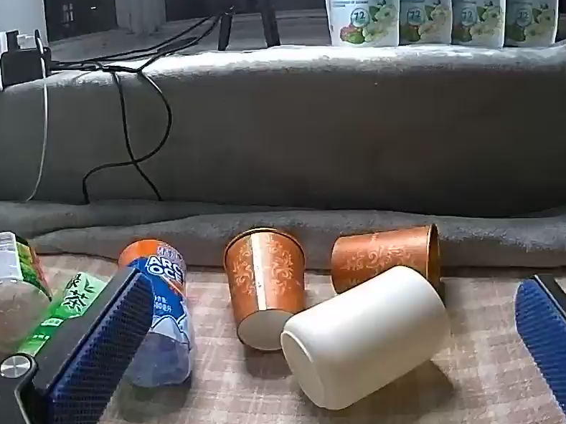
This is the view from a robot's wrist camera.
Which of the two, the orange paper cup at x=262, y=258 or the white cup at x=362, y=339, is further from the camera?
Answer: The orange paper cup
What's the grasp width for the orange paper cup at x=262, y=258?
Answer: 0.057 m
